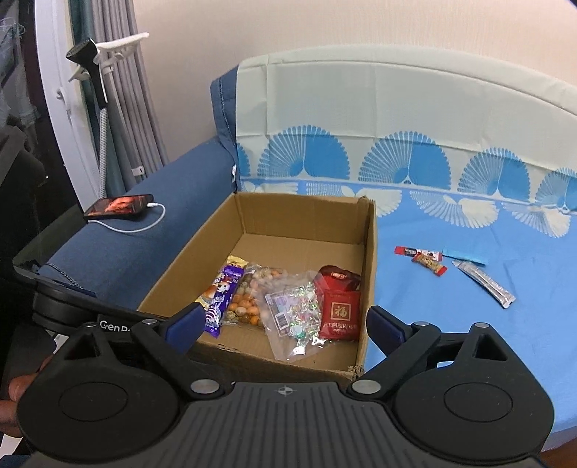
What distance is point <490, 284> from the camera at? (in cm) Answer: 42.1 cm
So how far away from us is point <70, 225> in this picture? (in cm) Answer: 99.3 cm
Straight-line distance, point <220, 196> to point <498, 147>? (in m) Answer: 0.823 m
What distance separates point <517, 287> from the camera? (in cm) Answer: 39.9 cm
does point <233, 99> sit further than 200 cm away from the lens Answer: no
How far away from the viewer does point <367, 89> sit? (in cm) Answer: 65.7 cm
